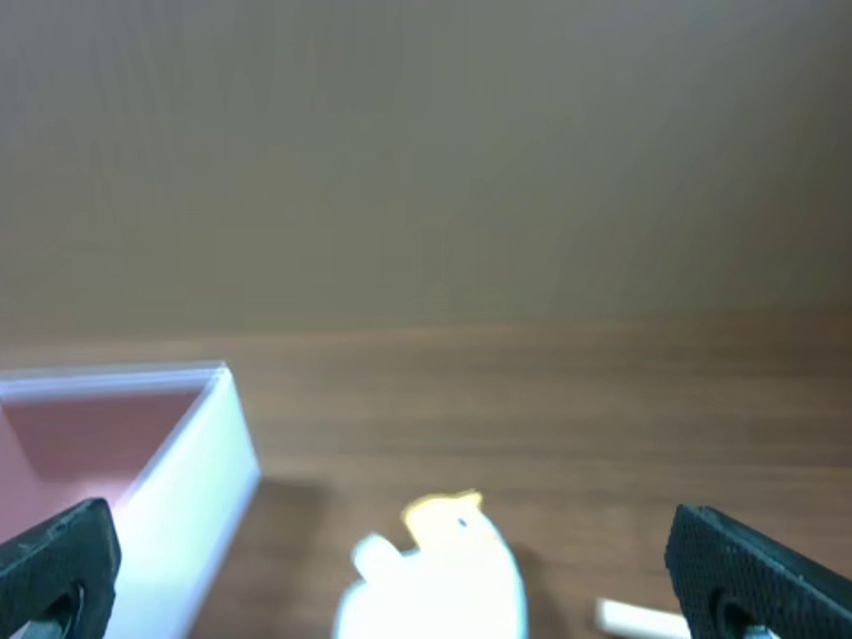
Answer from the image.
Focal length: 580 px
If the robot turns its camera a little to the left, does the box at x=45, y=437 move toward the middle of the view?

yes

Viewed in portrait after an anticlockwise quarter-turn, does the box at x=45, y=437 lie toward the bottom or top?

bottom

